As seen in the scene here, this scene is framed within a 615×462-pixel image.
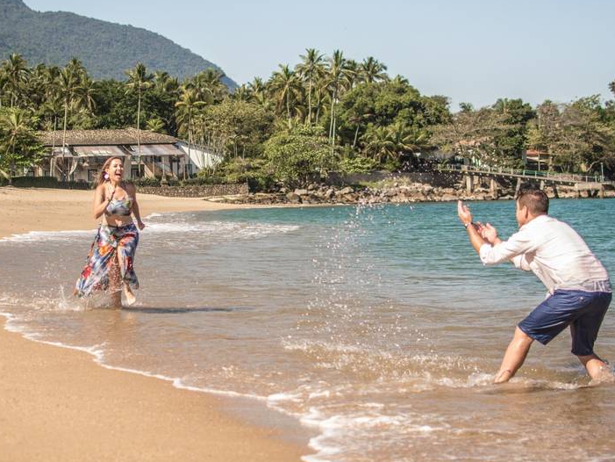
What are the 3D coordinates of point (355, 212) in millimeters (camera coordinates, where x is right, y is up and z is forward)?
(3257, 1216, 53370)

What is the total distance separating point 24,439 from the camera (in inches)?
165

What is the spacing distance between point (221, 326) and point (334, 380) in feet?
8.39

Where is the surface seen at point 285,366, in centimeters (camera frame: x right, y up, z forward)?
(-19, -116, 670)

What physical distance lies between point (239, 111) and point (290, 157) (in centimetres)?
792

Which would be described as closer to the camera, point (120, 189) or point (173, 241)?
point (120, 189)

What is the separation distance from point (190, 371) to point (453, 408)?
217 centimetres

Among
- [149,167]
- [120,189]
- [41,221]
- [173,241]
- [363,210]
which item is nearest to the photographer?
[120,189]

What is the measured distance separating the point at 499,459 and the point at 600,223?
1412 inches

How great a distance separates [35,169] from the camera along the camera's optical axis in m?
67.0

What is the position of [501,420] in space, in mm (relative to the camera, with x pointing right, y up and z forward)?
(1279, -1249, 5231)

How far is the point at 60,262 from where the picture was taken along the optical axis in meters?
14.9

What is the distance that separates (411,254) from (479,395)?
45.4ft

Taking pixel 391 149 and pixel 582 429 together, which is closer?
pixel 582 429

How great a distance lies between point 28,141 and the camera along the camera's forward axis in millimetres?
60522

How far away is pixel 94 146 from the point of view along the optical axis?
230 ft

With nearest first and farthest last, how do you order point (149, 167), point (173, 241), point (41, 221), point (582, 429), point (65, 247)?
point (582, 429) → point (65, 247) → point (173, 241) → point (41, 221) → point (149, 167)

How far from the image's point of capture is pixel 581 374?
265 inches

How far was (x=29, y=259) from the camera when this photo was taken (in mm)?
15098

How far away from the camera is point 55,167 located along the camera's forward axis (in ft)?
226

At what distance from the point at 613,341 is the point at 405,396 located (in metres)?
3.64

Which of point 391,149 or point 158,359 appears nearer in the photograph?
point 158,359

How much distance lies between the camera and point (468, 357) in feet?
24.2
